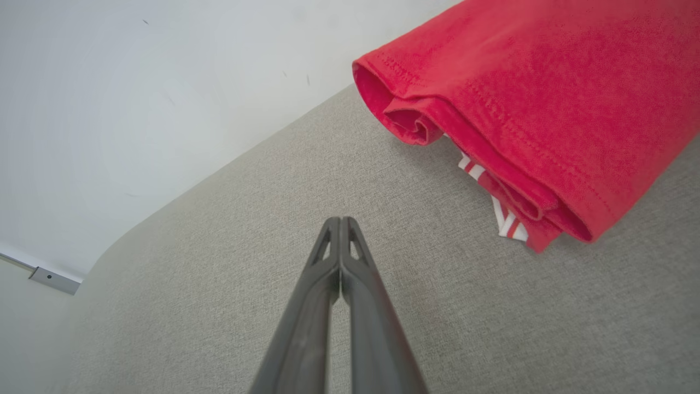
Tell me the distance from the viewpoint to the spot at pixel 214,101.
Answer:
About 56 cm.
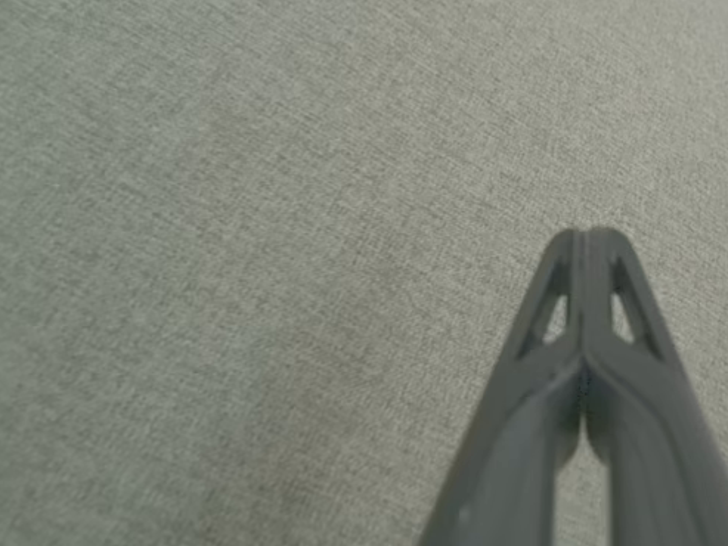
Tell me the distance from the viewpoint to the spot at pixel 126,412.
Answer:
About 16 cm.
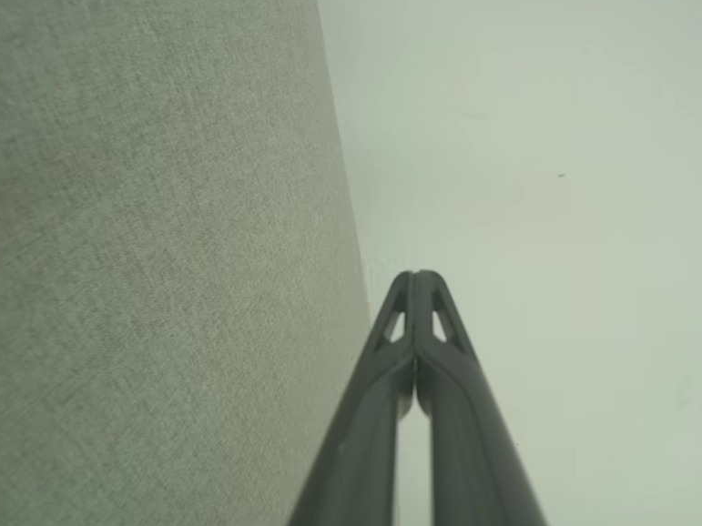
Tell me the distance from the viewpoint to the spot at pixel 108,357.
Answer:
About 14 cm.
